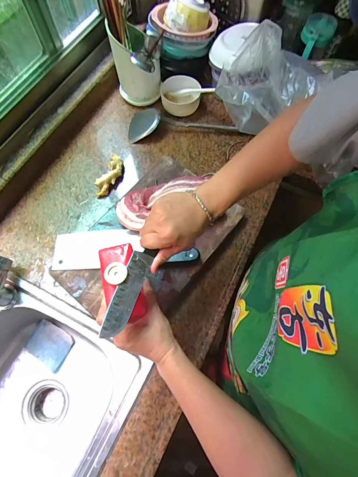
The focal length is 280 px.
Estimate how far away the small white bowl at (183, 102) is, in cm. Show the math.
Edges: (180, 75), (180, 117)
Real size ≈ 11.6 cm
Size in the image = 117 - 75 = 42 px
Depth = focal length × real size / size in the image = 280 × 11.6 / 42 = 77.3 cm
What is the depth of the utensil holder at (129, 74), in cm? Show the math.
Edges: (128, 23), (147, 106)
Real size ≈ 21.9 cm
Size in the image = √((147 - 128)² + (106 - 23)²) = 85 px
Depth = focal length × real size / size in the image = 280 × 21.9 / 85 = 72.1 cm
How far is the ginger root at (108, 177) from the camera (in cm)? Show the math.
Edges: (121, 159), (96, 196)
Real size ≈ 11.0 cm
Size in the image = √((121 - 96)² + (196 - 159)²) = 45 px
Depth = focal length × real size / size in the image = 280 × 11.0 / 45 = 68.4 cm
